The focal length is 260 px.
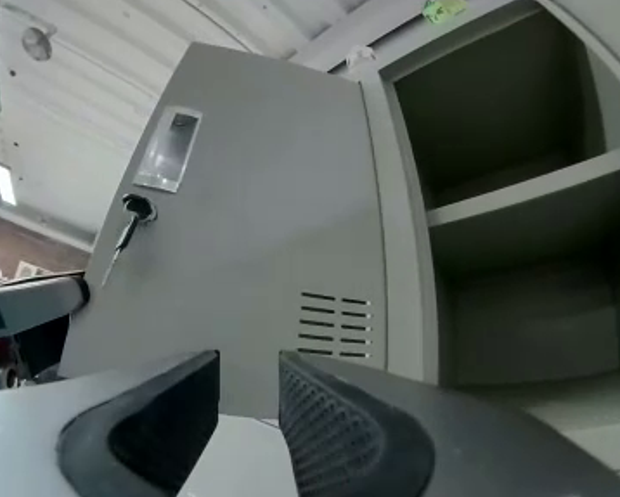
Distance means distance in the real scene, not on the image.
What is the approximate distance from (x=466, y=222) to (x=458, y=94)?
0.23 meters

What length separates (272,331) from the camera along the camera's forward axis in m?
0.20

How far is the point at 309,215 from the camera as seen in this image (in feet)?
0.79

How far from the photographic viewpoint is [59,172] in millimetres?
2101

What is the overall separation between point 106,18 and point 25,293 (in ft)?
5.74

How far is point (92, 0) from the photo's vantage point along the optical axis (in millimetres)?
711

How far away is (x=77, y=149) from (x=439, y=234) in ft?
9.87

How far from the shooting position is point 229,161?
8.73 inches

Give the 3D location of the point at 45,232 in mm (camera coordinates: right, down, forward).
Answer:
(-4402, -165, 2997)

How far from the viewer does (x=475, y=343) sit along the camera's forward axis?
1.558 feet

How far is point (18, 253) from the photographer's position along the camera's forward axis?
8.837 feet

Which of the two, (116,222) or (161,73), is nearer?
(116,222)

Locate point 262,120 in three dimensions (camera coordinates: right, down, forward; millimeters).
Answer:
(-46, -135, 253)

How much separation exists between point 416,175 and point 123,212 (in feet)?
0.95

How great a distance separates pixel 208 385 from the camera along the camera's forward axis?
97 millimetres

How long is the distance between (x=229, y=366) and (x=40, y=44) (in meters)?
1.60

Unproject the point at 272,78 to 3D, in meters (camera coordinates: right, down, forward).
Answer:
(-0.038, -0.209, 0.281)

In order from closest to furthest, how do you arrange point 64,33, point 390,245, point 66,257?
point 390,245
point 64,33
point 66,257

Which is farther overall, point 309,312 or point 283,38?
point 283,38

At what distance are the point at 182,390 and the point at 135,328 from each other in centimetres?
10.9

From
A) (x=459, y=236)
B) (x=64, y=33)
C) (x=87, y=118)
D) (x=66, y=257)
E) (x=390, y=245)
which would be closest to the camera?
(x=390, y=245)

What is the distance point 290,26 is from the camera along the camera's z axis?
1.10 metres

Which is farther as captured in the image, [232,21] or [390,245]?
[232,21]
